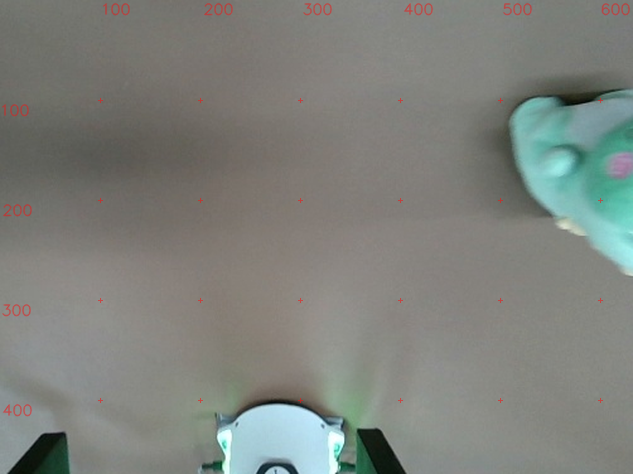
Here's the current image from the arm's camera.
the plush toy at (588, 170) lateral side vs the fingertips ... right
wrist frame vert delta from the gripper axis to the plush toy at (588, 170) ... up by 10.3 cm
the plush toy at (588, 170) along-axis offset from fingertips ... 18.9 cm
